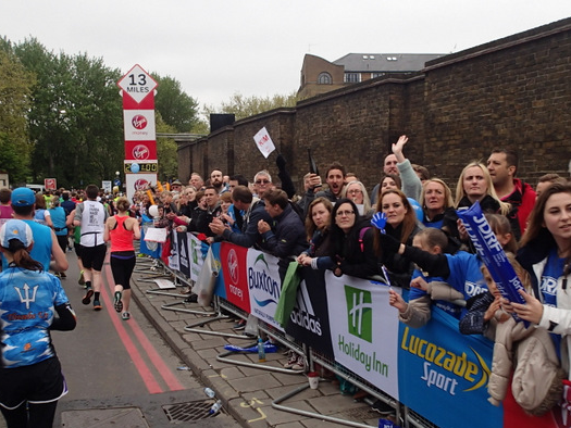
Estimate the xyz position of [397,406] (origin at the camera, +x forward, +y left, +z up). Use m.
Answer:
(4.59, -0.90, -1.55)

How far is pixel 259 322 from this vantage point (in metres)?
7.64

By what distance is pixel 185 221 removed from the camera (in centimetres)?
1069

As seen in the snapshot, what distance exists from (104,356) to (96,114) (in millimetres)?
56458

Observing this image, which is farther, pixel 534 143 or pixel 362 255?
pixel 534 143

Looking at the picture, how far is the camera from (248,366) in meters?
6.66

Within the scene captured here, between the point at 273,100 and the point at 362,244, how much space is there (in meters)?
60.1

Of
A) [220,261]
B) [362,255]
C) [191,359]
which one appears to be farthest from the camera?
[220,261]

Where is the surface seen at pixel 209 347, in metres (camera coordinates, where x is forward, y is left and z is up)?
(7.52, 0.99, -1.74)

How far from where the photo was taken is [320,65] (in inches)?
3160

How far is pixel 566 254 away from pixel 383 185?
278cm

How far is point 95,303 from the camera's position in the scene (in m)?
10.6

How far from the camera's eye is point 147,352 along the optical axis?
7.75 metres

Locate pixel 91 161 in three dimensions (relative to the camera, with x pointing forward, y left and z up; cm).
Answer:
(6309, 2066, 557)

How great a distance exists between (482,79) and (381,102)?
4.29m

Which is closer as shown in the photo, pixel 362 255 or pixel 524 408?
pixel 524 408

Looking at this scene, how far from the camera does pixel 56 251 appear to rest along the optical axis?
15.9 ft

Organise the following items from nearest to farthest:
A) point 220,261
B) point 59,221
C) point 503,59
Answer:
point 220,261 → point 503,59 → point 59,221

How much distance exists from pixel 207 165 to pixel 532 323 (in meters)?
31.6

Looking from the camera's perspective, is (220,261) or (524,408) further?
(220,261)

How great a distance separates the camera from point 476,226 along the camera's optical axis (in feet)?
9.49

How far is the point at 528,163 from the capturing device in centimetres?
1004

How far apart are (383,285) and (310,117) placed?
15.3m
